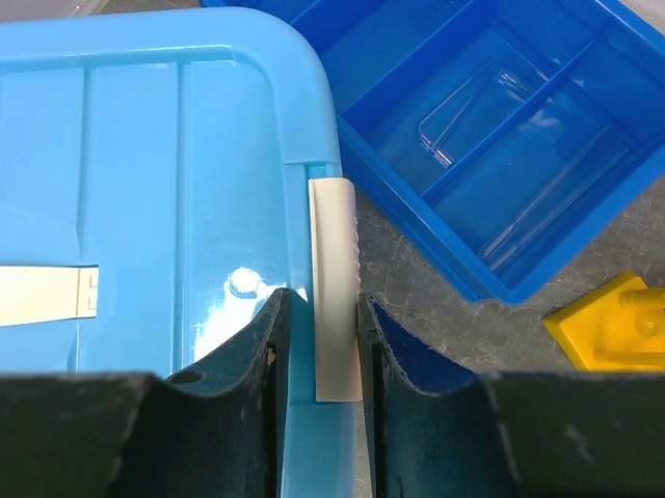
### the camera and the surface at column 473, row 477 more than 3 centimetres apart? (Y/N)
Y

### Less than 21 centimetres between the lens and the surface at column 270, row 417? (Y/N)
Y

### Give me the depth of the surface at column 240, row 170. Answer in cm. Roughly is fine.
17

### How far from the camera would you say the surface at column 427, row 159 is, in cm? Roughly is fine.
34

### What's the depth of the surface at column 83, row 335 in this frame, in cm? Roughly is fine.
16

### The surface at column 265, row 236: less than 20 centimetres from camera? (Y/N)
Y

